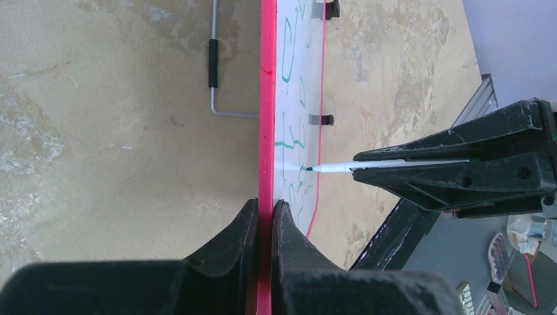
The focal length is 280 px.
Prompt: Please estimate how far the spot at (x=119, y=72) lies from the spot at (x=57, y=92). In mm, please. Leave out the unit.
Response: 54

Prompt: Which object, the spot at (x=536, y=294) or the spot at (x=349, y=103), has more distance to the camera?
Response: spot at (x=536, y=294)

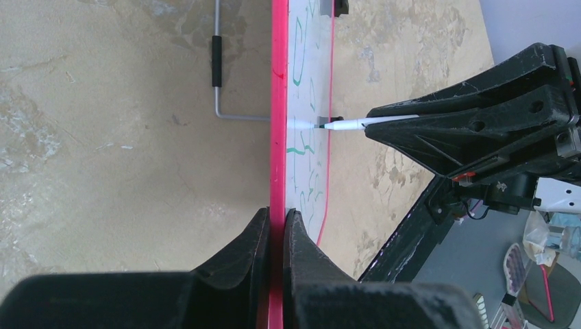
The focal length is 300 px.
Prompt: Please estimate how far the spot at (x=381, y=258) lies from the spot at (x=288, y=131). In mm, please. Leave out the unit.
Response: 447

Prompt: Which object, the spot at (x=466, y=281) or the spot at (x=147, y=43), has more distance to the camera?
Response: spot at (x=466, y=281)

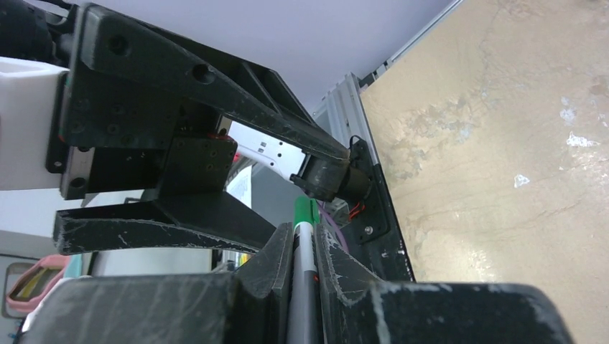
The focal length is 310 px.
Prompt: Please estimate how far the spot at (x=476, y=125) lies from the spot at (x=332, y=216). In mm, please. Leave out the unit.
Response: 297

Prompt: Which object, the spot at (x=335, y=18) or the spot at (x=141, y=79), has more distance to the camera?
Response: spot at (x=335, y=18)

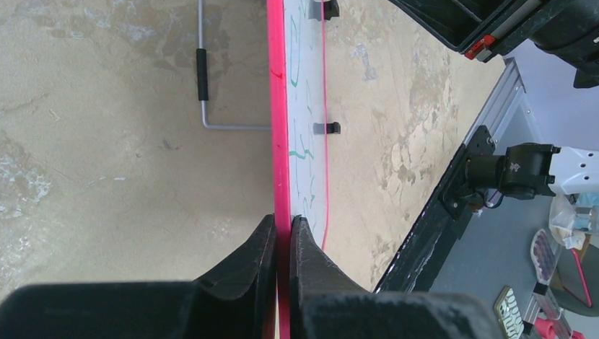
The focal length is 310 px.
Prompt: Please estimate how far the spot at (x=343, y=283) lies from the spot at (x=42, y=241). In mm, please. Leave out the unit.
Response: 298

Prompt: Which object, the spot at (x=343, y=283) or the spot at (x=347, y=257), has more distance to the camera?
Response: spot at (x=347, y=257)

